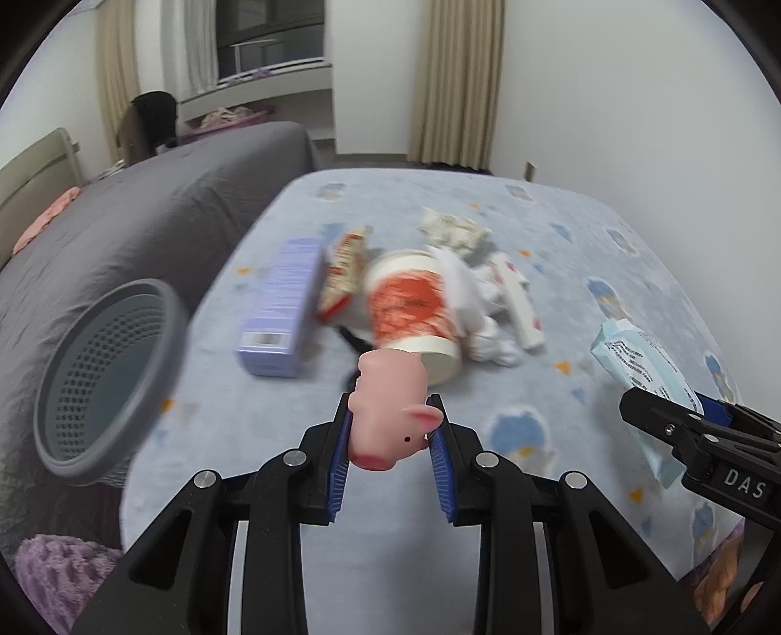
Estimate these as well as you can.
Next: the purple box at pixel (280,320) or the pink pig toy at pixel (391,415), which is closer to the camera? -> pink pig toy
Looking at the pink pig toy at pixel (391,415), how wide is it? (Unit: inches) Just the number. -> 1.2
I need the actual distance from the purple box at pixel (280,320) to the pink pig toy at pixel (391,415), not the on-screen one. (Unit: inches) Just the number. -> 6.0
